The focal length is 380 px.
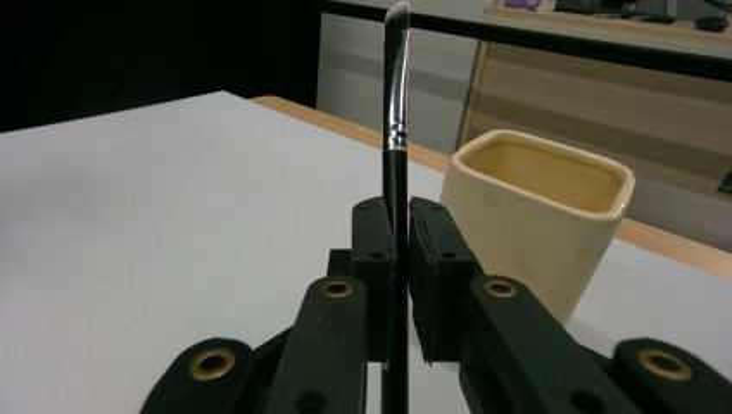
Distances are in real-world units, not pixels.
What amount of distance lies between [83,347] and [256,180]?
0.21 metres

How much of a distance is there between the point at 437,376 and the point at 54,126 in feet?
1.69

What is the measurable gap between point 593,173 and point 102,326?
11.56 inches

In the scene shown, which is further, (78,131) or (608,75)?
(608,75)

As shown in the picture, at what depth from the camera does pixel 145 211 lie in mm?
315

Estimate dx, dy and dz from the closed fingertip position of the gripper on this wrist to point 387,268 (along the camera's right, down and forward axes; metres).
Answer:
(-0.005, 0.005, -0.040)

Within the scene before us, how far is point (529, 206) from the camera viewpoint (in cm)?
16.5

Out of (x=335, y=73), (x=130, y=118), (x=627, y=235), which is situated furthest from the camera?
(x=335, y=73)

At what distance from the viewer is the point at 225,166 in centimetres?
39.5

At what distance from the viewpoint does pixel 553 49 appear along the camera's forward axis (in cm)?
91.8

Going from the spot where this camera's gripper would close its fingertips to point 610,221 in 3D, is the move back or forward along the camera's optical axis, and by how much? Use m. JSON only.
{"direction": "forward", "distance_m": 0.042}

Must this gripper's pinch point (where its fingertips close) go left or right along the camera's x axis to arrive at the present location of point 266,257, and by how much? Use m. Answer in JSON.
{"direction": "left", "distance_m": 0.081}

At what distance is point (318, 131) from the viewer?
1.638 feet

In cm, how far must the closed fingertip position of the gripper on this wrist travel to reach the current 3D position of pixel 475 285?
4.5

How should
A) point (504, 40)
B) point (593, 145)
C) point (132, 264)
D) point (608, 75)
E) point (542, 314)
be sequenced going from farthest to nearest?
point (593, 145), point (608, 75), point (504, 40), point (132, 264), point (542, 314)

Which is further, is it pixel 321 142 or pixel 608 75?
pixel 608 75

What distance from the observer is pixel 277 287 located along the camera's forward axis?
0.828 feet

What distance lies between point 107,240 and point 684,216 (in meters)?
2.14

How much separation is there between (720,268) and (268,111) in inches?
21.38

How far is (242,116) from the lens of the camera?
526mm

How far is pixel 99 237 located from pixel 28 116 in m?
0.96

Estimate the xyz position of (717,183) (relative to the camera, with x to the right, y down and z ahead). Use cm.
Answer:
(102.5, -6.7, 108.5)

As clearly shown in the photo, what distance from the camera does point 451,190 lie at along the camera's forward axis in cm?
19.0

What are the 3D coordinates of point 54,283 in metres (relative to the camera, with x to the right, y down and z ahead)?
(-0.199, 0.050, 0.239)

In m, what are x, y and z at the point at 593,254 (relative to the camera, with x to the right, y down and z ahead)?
(0.100, 0.021, 0.163)

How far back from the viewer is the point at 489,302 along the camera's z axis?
64 millimetres

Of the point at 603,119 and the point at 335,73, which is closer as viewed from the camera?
the point at 603,119
